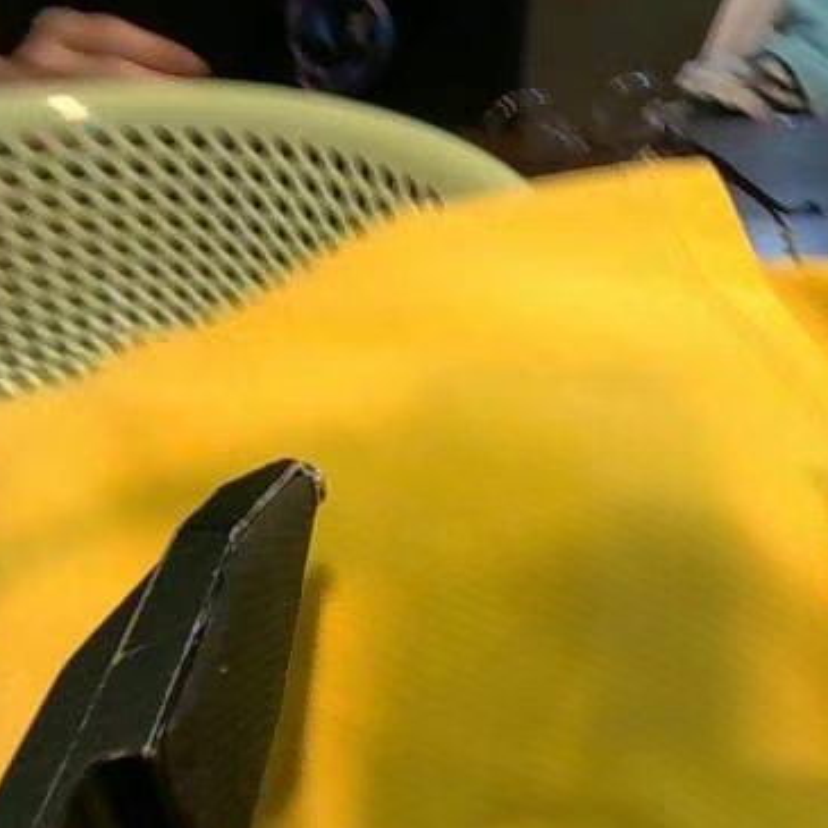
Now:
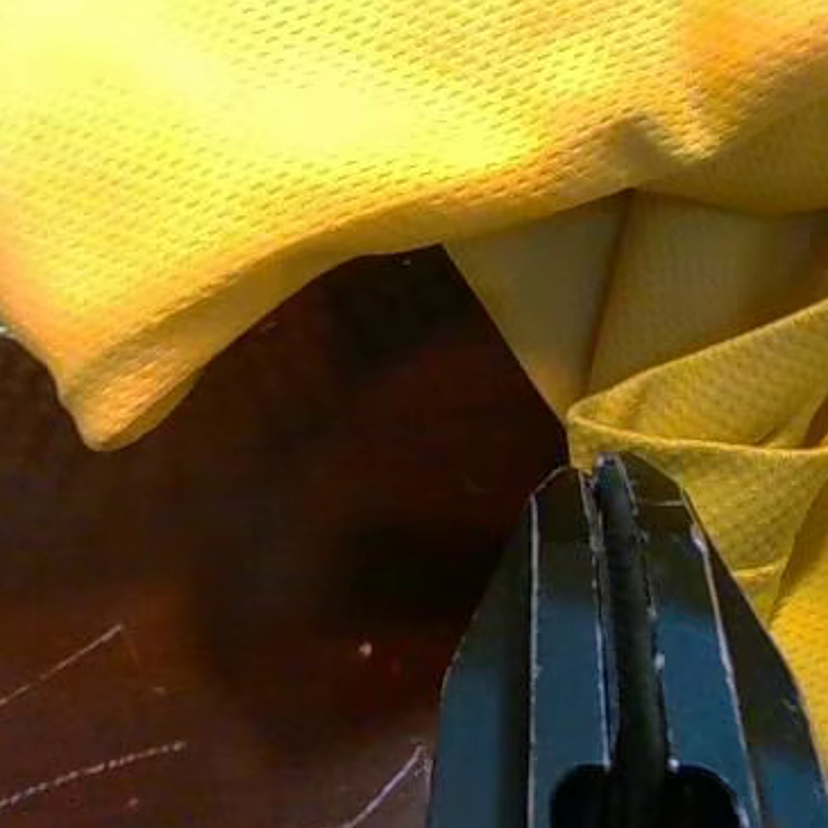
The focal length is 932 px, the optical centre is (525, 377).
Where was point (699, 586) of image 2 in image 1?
on the gripper
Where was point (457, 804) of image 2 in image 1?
on the gripper
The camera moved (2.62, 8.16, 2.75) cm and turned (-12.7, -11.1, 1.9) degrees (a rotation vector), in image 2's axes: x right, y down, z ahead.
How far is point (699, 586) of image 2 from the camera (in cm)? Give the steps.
In image 1: it moves with the camera, so can't triangulate
Depth: about 7.8 cm
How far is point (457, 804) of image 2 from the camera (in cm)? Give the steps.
In image 1: it moves with the camera, so can't triangulate
Depth: about 6.2 cm
